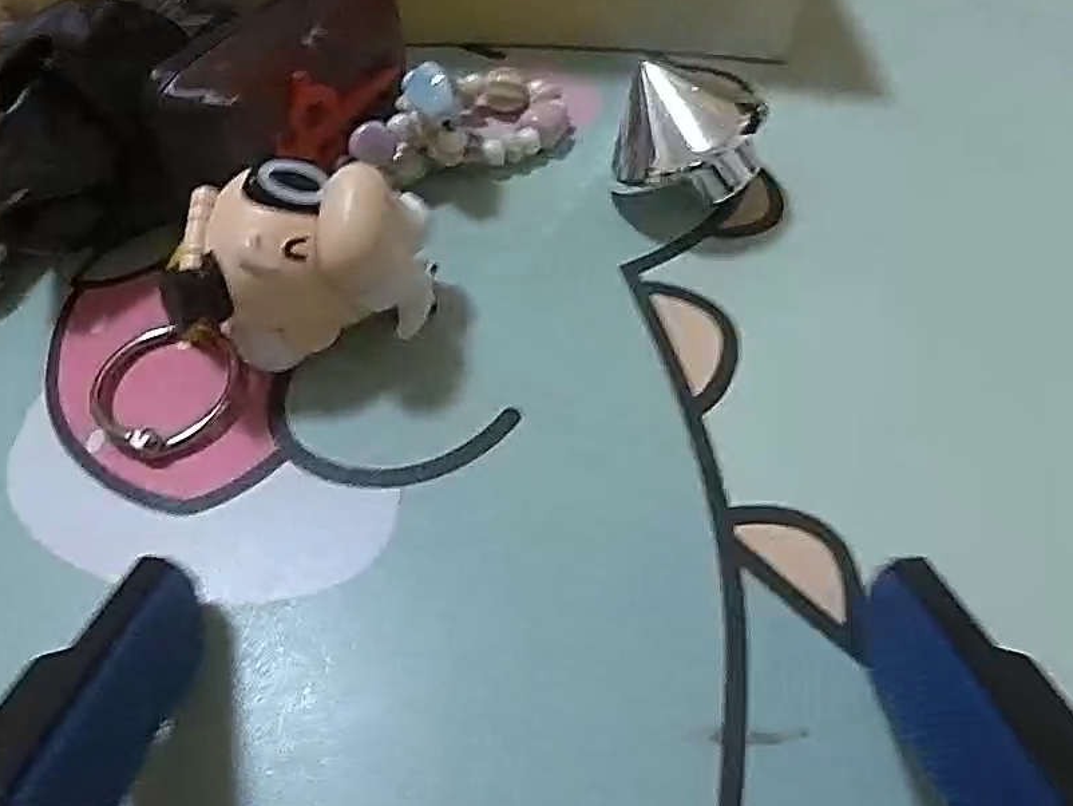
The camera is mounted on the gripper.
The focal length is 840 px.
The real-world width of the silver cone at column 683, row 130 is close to 2.7 centimetres.
